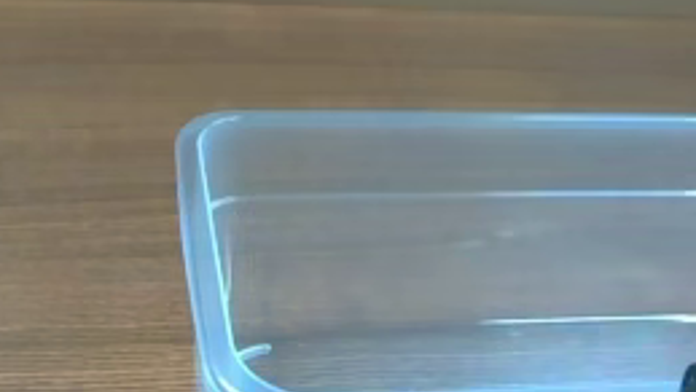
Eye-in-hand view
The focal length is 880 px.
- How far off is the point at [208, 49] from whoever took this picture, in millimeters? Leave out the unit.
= 548
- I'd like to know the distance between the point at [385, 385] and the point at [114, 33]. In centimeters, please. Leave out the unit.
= 31.5
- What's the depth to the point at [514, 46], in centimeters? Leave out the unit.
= 61.8
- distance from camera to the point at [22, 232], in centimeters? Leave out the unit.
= 38.1
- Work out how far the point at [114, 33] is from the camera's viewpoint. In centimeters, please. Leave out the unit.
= 54.7
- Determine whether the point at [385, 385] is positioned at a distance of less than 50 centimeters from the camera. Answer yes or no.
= Yes.
